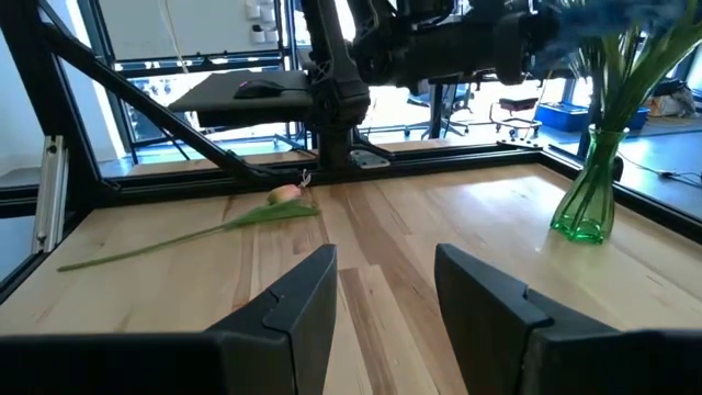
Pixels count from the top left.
Of the two, the point at 422,175 and the point at 82,312, the farther is the point at 422,175.
The 3D distance between the point at 387,105 and the point at 357,88 comes to 294.3 cm.
Of the two, the point at 30,232 and the point at 387,105, the one nearest the camera is the point at 30,232.
The 3D distance between the point at 30,232 and the point at 385,205 comes to 45.5 cm.
The straight-line distance between the point at 422,175 and the point at 221,313 is 39.2 cm.
The distance from the camera to the point at 221,313 is 31.4 cm.
The range from the camera to the point at 385,205 is 49.6 cm.
The camera's distance to the point at 357,88 comes out to 49.8 cm.
